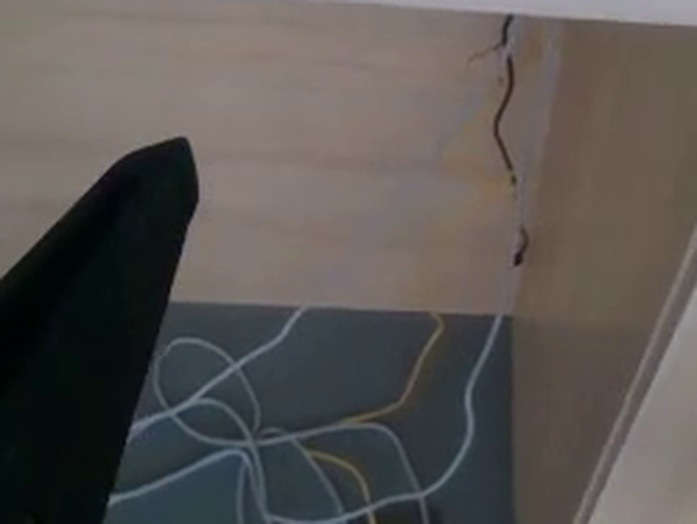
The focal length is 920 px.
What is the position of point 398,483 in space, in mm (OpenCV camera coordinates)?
(74, 283, 1201)

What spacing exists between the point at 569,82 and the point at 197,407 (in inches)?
27.07

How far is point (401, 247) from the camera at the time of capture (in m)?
1.208

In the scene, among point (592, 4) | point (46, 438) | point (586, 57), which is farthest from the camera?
point (586, 57)

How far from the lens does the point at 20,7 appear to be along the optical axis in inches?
38.38

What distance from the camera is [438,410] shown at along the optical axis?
4.083ft

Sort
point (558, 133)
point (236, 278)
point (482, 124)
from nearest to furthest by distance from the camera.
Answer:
point (558, 133) < point (482, 124) < point (236, 278)

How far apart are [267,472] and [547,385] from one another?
1.445 feet

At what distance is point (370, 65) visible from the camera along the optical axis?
971 millimetres

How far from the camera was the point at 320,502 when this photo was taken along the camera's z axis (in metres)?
1.200

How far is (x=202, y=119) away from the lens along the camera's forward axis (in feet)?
3.503

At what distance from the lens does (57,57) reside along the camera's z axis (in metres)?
1.012

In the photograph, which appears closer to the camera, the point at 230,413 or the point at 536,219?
the point at 536,219

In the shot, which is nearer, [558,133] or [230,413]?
[558,133]

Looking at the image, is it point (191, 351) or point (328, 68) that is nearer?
point (328, 68)

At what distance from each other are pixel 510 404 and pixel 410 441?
143mm

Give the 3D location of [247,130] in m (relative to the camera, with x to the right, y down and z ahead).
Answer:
(-0.106, -0.149, 1.070)

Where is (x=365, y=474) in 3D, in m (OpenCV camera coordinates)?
(0.031, 0.273, 1.212)

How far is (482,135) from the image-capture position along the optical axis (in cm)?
102.1

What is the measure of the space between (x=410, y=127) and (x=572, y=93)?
0.234 metres

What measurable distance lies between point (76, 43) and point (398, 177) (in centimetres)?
37.9

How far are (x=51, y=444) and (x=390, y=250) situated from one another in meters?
1.120

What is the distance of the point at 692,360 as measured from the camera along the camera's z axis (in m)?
0.528
